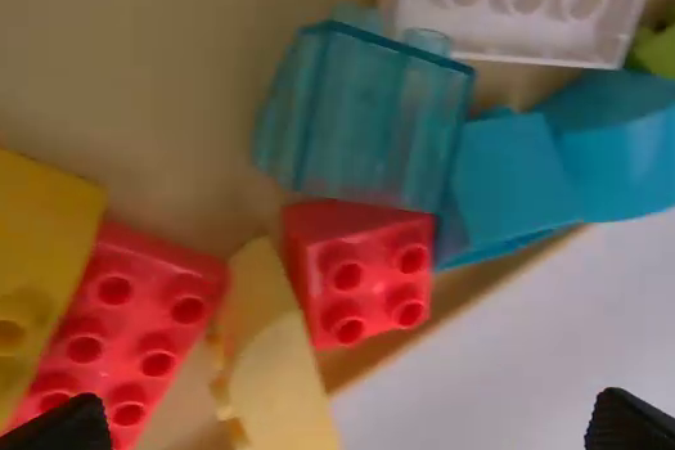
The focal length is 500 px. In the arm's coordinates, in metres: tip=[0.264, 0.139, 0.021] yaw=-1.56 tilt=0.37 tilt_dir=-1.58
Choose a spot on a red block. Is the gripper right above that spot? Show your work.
Red block: pixel (363, 273)
Spot straight below the gripper: (315, 353)
Error right in the picture ≈ 0.015 m
Error up in the picture ≈ 0.013 m
Picture right, in the arm's axes = (cos(yaw), sin(yaw)) = (cos(-1.56), sin(-1.56)) = (0.011, -1.000)
Picture up, in the arm's axes = (-sin(yaw), cos(yaw)) = (1.000, 0.011)
Move = error right · picture right + error up · picture up = 0.015 · (0.011, -1.000) + 0.013 · (1.000, 0.011) = (0.013, -0.015) m
New position = tip + move = (0.264, 0.139) + (0.013, -0.015) = (0.277, 0.124) m
Length of the move = √(0.013² + (-0.015)²) = 0.01985 m
Lined up (within 0.02 m)? 0.01985 < 0.02, so yes
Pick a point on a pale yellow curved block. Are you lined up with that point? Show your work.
Pale yellow curved block: pixel (279, 387)
Spot straight below the gripper: (315, 353)
Error right in the picture ≈ -0.008 m
Error up in the picture ≈ -0.008 m
Picture right, in the arm's axes = (cos(yaw), sin(yaw)) = (cos(-1.56), sin(-1.56)) = (0.011, -1.000)
Picture up, in the arm's axes = (-sin(yaw), cos(yaw)) = (1.000, 0.011)
Move = error right · picture right + error up · picture up = -0.008 · (0.011, -1.000) + (-0.008) · (1.000, 0.011) = (-0.008, 0.008) m
New position = tip + move = (0.264, 0.139) + (-0.008, 0.008) = (0.256, 0.147) m
Length of the move = √((-0.008)² + 0.008²) = 0.011 m
Lined up (within 0.02 m)? 0.011 < 0.02, so yes
